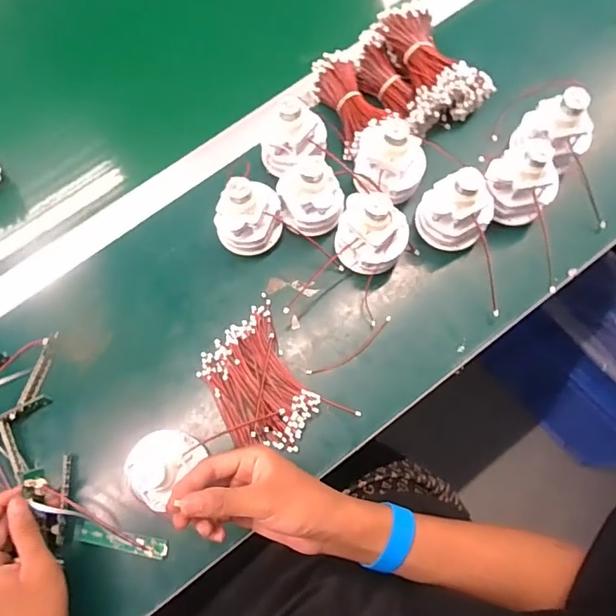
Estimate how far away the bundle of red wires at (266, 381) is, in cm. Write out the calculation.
Opposite edges: (262, 294), (359, 416)
Physical size: about 15.8 cm
Size in the image = sqrt((359 - 262)^2 + (416 - 294)^2) = 156 px
Focal length: about 480 px
Distance from the camera = focal length * physical size / size in the image = 480 * 15.8 / 156 = 48.6 cm
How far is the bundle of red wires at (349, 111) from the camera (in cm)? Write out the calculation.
Opposite edges: (327, 54), (351, 158)
Physical size: about 12.3 cm
Size in the image = sqrt((351 - 327)^2 + (158 - 54)^2) = 107 px
Distance from the camera = focal length * physical size / size in the image = 480 * 12.3 / 107 = 55.2 cm
